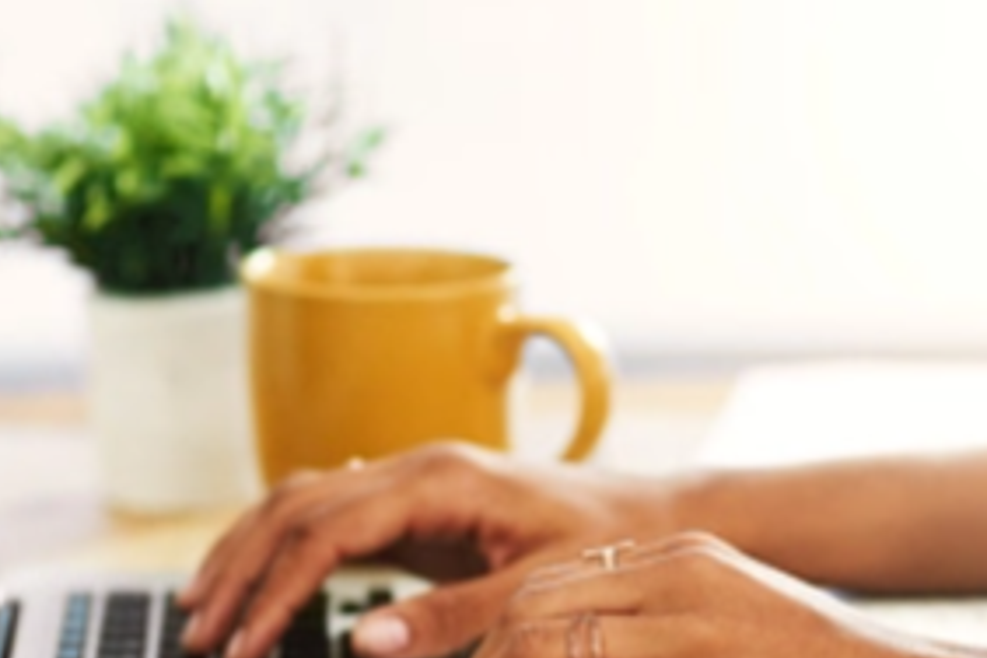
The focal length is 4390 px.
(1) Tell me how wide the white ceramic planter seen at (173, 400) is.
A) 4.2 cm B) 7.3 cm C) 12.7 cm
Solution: B
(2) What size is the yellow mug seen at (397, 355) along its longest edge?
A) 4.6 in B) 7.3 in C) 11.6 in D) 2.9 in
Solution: A
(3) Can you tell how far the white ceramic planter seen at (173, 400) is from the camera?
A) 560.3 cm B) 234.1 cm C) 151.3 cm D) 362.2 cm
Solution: C
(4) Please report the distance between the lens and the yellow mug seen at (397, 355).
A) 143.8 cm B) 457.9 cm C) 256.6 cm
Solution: A
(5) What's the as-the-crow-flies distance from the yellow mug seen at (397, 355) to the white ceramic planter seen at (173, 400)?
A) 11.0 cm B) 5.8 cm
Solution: A
